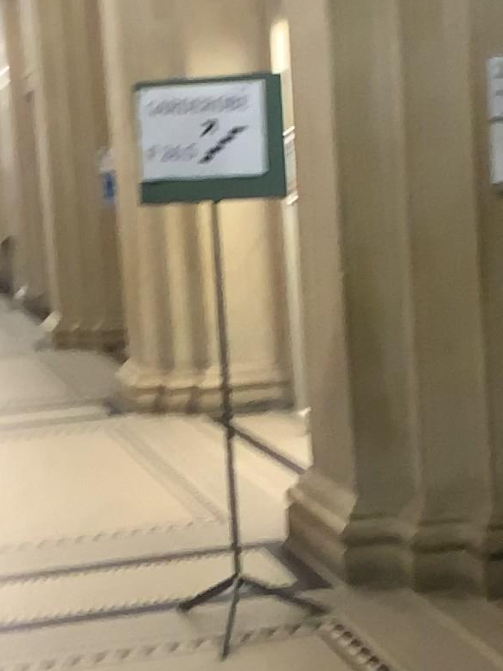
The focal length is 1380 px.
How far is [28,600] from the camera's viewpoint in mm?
4935

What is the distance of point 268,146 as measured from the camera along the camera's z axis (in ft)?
14.3

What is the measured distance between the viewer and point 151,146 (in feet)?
14.5

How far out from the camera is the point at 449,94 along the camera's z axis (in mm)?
4700

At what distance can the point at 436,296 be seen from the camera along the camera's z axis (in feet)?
15.9

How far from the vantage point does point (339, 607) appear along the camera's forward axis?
186 inches
